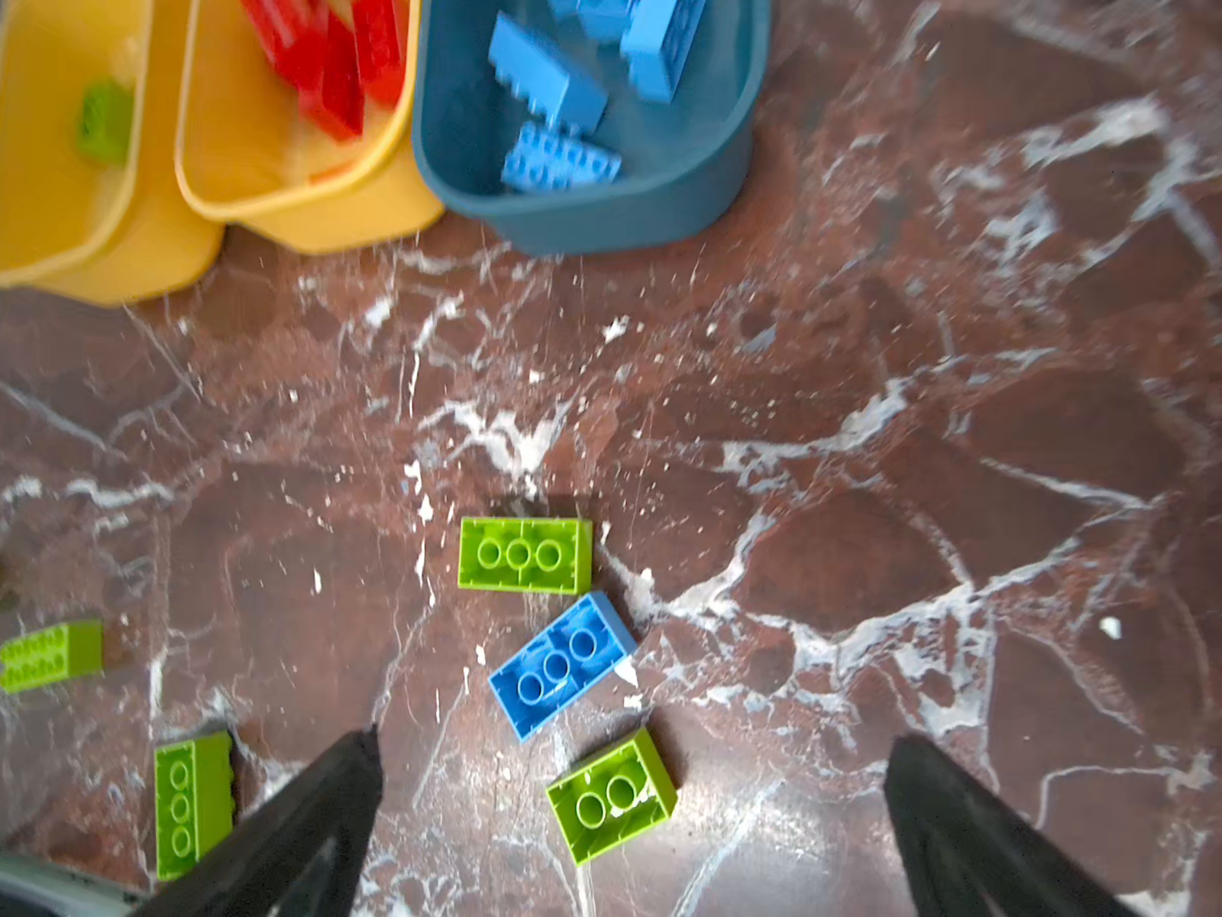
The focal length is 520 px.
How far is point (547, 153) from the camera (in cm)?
27.4
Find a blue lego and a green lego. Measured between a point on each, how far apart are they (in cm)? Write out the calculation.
Blue lego: pixel (586, 641), depth ≈ 24.2 cm
Green lego: pixel (611, 800), depth ≈ 22.1 cm
Difference across the image ≈ 5.8 cm
Depth difference = 24.2 − 22.1 = 2.1 cm
Distance = √(difference across the image² + depth difference²) = √(5.8² + 2.1²) = 6.2 cm
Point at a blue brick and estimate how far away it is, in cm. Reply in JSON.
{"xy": [657, 40], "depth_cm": 25.1}
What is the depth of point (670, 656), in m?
0.245
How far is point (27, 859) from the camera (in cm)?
35.0
